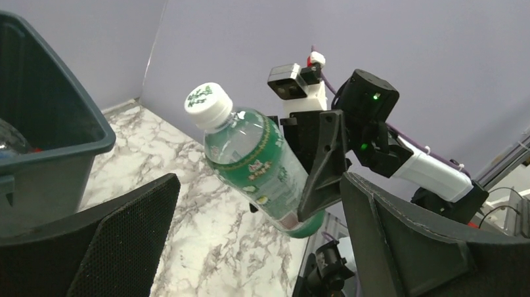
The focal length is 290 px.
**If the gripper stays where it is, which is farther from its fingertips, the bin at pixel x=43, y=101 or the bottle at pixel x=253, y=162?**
the bin

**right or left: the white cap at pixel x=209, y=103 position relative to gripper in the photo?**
left

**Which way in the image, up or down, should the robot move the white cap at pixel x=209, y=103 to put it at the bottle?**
down

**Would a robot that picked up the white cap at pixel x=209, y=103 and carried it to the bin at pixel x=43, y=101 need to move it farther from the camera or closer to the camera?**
farther

